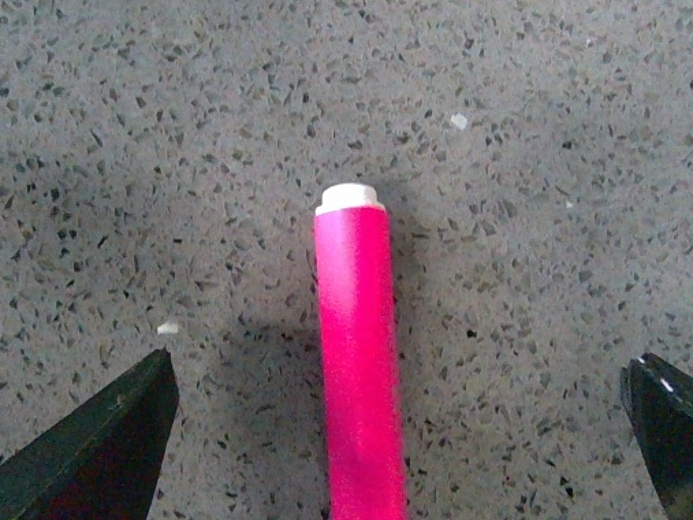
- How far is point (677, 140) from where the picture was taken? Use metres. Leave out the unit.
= 0.135
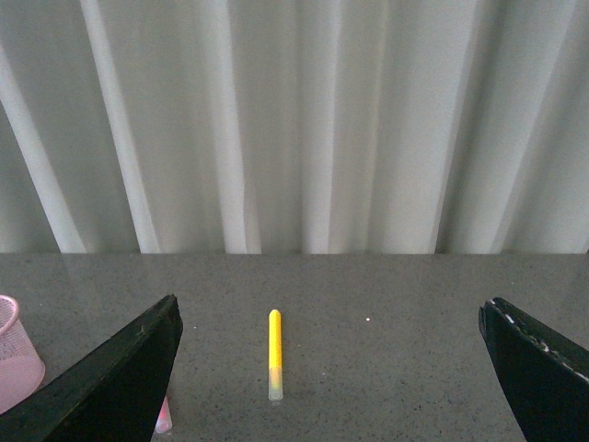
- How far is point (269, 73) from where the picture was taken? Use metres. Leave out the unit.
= 0.543
